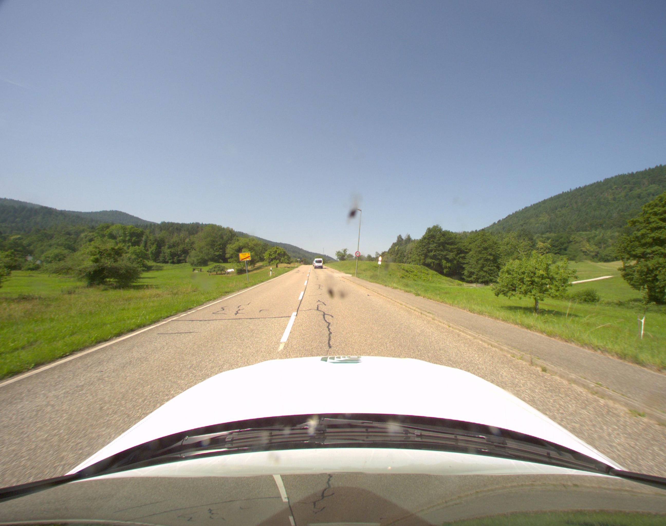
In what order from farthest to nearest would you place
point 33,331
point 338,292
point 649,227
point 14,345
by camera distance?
1. point 649,227
2. point 338,292
3. point 33,331
4. point 14,345

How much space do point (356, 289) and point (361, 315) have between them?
726cm

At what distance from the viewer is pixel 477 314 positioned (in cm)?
708

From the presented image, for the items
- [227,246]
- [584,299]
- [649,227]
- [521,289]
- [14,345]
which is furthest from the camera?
[227,246]

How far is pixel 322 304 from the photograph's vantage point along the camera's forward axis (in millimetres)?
9297

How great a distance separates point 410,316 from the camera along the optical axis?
704 centimetres

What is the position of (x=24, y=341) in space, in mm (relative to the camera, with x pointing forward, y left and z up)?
(5067, 6364, -1605)

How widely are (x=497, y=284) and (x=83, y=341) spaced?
26.4 metres

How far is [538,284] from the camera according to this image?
1993cm

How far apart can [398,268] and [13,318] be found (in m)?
62.9

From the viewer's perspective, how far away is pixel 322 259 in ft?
195

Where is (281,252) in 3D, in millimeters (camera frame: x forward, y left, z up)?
(68183, 15320, 2401)

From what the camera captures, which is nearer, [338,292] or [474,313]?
[474,313]

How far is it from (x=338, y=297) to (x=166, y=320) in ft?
20.8

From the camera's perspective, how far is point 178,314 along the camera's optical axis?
7.99 metres

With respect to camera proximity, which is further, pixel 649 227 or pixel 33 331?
pixel 649 227

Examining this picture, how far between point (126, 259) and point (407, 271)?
60553 mm

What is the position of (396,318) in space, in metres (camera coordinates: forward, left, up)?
(6.87, -1.63, -1.55)

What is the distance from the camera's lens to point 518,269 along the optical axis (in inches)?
817

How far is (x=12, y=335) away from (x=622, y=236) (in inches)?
2145

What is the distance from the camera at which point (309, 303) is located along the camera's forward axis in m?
9.44

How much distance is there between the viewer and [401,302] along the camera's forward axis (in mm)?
9145
